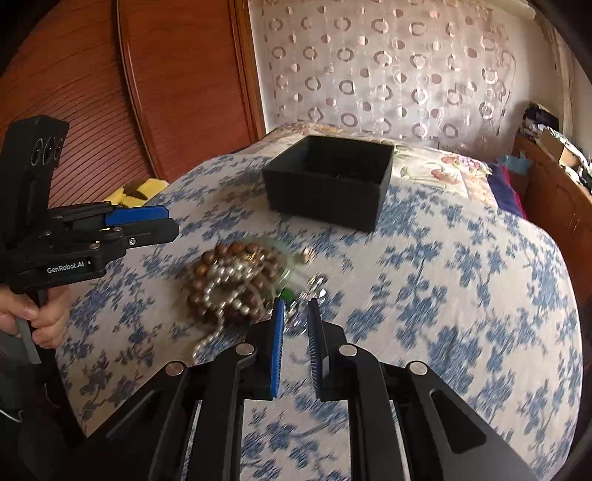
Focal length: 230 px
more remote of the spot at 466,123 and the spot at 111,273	the spot at 466,123
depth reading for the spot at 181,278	0.21 meters
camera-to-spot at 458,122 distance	1.32 meters
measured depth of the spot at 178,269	0.22 meters
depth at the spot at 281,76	1.72 meters
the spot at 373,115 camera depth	1.67 meters
